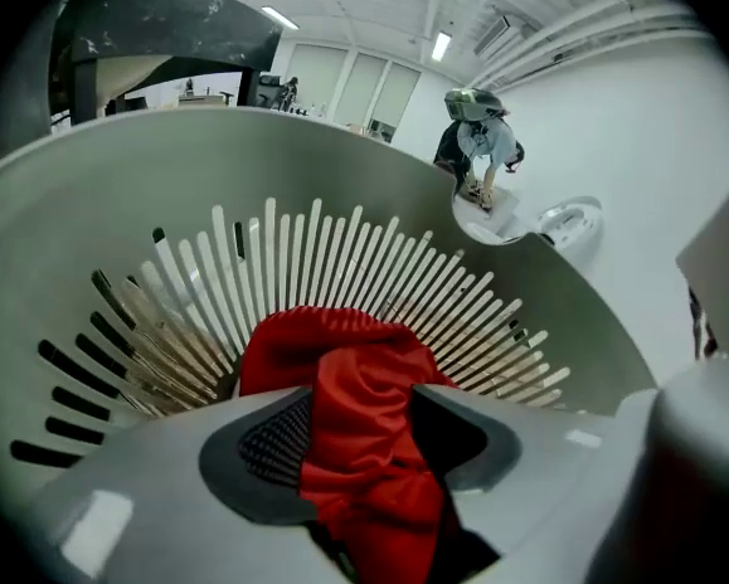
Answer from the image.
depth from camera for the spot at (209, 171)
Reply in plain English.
Along the camera's viewing axis, the spot at (209, 171) is 8.4 centimeters out.
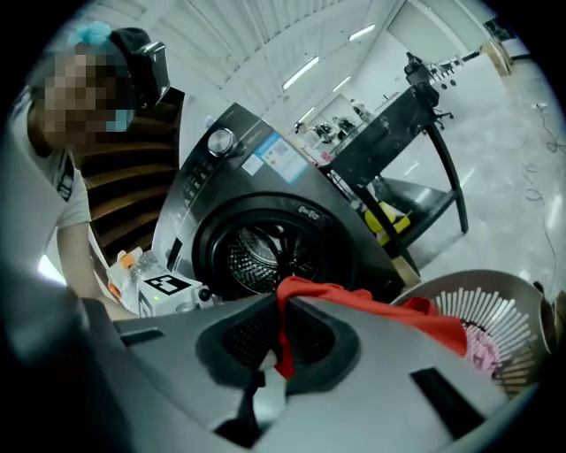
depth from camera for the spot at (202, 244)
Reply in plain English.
Along the camera's viewing axis, the spot at (202, 244) is 34.3 centimeters out.
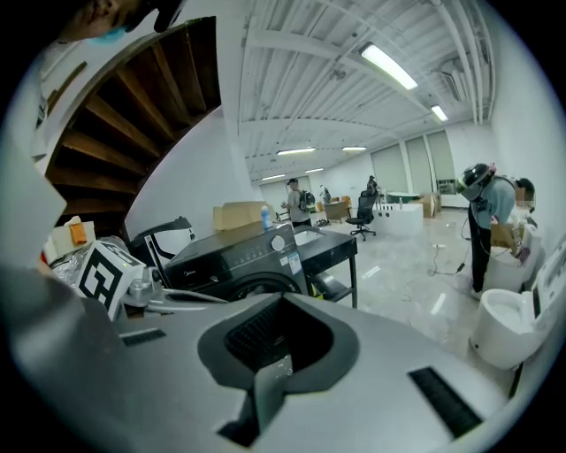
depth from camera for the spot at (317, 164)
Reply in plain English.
Along the camera's viewing axis, the spot at (317, 164) is 512.8 centimeters out.
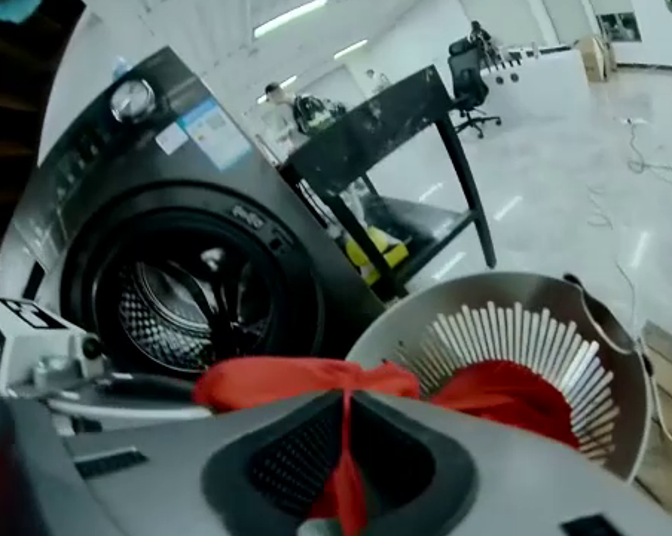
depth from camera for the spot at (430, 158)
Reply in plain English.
Along the camera's viewing axis, the spot at (430, 158) is 238.2 centimeters out.
